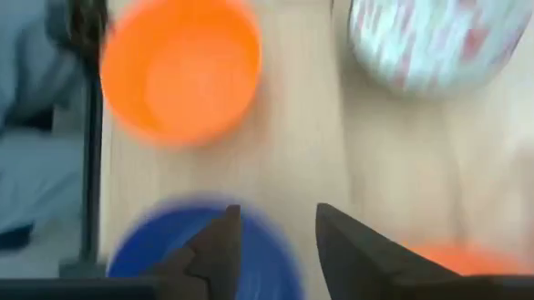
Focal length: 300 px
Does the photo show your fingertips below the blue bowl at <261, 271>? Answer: No.
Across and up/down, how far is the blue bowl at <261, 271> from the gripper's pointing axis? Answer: The gripper should go 0.5 centimetres to the left and 8.8 centimetres down.
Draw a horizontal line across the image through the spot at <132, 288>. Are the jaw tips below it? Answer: No.
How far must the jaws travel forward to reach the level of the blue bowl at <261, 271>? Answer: Around 7.3 centimetres to go.
